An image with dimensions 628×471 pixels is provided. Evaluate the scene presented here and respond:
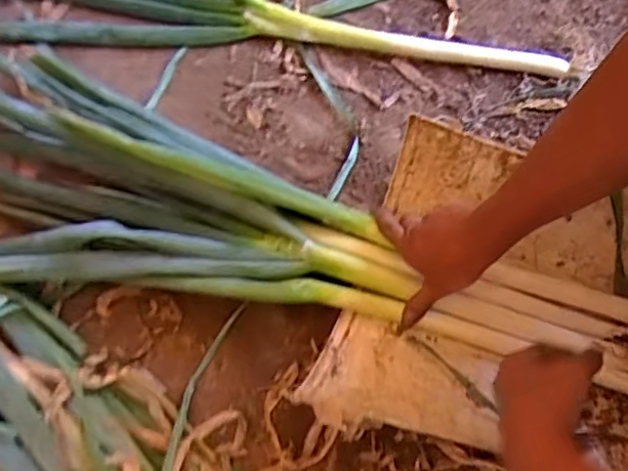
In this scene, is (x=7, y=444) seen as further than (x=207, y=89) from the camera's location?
No

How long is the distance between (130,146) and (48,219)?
0.15 metres

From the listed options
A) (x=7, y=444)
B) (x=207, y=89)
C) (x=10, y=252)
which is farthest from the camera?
(x=207, y=89)

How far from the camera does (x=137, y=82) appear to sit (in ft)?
2.49

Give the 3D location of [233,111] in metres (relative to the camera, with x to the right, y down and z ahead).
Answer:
(-0.089, -0.144, 0.727)

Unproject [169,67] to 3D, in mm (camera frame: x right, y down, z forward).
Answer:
(-166, -200, 765)

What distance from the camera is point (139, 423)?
596 millimetres

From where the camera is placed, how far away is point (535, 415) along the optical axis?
335mm

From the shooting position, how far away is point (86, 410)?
0.58 meters

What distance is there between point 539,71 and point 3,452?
0.67m

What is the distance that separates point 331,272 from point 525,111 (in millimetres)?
301

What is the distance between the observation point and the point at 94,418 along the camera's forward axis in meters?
0.58

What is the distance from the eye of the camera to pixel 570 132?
36.9 cm

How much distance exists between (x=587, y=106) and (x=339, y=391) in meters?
0.31

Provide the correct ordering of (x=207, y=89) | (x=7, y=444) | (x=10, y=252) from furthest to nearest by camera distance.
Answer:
(x=207, y=89)
(x=10, y=252)
(x=7, y=444)

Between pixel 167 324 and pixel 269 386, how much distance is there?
0.425 feet

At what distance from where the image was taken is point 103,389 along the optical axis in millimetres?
604

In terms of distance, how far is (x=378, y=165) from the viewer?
679mm

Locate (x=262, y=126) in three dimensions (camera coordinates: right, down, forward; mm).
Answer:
(-54, -126, 717)

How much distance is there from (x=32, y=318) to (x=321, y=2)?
486 millimetres

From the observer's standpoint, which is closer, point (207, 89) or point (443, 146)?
point (443, 146)

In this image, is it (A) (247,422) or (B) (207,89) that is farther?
(B) (207,89)

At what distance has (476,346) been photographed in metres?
0.56
